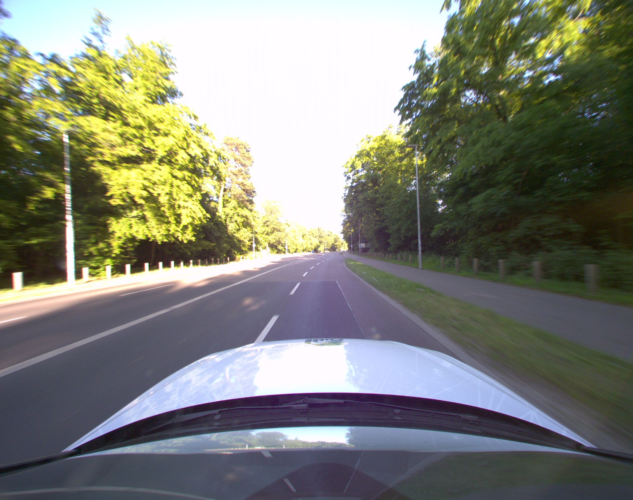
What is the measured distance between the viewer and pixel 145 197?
56.0ft

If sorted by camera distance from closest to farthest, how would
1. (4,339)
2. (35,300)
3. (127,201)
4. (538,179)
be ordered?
(4,339), (35,300), (538,179), (127,201)

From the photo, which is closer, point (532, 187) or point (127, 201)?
point (532, 187)

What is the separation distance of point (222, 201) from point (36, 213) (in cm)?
2624

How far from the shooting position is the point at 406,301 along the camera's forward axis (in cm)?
662

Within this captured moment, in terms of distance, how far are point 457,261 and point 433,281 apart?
22.5 ft

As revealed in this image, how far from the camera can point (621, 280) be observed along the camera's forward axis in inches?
255

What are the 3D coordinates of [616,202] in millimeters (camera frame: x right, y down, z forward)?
(15460, -2378, 12405)

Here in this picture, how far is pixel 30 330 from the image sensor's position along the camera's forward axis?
15.8 ft

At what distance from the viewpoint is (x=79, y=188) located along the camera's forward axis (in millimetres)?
17449

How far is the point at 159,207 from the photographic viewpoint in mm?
17654

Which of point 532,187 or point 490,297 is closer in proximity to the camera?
point 490,297

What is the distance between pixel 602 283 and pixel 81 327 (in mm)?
13715

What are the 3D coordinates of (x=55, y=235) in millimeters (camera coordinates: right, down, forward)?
(-16748, -839, 14932)

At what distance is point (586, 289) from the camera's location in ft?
22.2

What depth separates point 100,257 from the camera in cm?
1708

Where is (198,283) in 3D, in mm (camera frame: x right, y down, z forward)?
(-6177, 1726, 11985)

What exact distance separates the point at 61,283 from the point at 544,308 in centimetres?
2352

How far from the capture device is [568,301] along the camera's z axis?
6.14 meters

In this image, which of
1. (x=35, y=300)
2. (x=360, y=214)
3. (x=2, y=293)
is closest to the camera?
(x=35, y=300)

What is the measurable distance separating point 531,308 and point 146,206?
74.8 ft

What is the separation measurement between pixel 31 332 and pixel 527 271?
14932 mm

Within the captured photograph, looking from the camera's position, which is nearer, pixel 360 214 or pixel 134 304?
pixel 134 304
